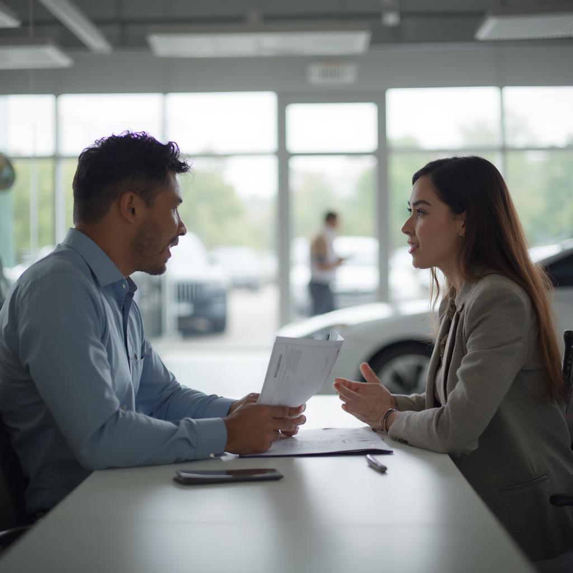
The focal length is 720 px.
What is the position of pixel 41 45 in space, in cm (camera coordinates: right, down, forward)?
(-209, -205, 609)

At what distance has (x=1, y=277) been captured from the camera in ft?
19.4

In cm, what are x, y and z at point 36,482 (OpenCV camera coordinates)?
(-57, 44, 162)

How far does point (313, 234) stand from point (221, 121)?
184cm

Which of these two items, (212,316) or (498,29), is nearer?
(498,29)

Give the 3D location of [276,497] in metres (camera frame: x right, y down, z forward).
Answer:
(-0.02, 0.38, 1.30)

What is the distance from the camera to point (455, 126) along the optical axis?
8938 mm

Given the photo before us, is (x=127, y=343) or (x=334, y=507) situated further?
(x=127, y=343)

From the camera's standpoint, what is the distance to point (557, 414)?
6.11 feet

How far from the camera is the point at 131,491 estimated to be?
4.40 feet

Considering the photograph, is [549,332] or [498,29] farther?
[498,29]

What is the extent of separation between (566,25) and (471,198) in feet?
14.9

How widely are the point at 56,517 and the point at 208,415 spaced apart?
781mm

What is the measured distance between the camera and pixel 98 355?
1520 millimetres

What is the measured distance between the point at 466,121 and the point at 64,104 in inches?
200

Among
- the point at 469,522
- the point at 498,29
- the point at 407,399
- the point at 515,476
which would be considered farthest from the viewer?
the point at 498,29

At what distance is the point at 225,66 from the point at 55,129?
229 cm

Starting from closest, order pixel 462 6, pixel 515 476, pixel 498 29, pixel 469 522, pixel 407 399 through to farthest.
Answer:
pixel 469 522 < pixel 515 476 < pixel 407 399 < pixel 498 29 < pixel 462 6

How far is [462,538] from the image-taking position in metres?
1.10

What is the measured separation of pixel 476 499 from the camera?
4.18 ft

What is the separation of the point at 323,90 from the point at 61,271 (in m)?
7.71

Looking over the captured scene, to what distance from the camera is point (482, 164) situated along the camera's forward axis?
205 cm

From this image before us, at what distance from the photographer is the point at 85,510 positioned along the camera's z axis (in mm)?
1236
